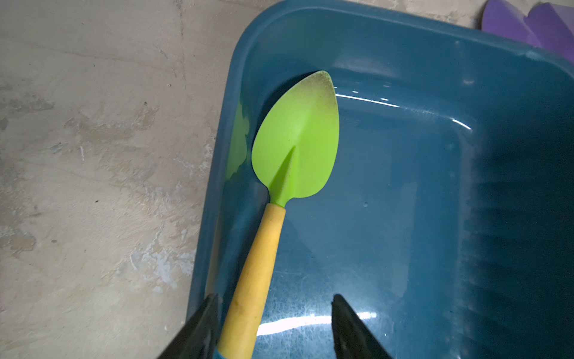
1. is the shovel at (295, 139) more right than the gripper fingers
yes
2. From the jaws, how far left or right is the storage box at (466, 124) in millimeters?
About 178 millimeters to the right, I think.
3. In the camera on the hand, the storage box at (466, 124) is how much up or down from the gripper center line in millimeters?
Shift 42 millimeters up to line up.
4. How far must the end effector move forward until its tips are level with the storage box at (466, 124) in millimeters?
The storage box at (466, 124): 126 millimeters.
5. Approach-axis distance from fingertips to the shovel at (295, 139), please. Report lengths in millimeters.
97 millimeters ahead.
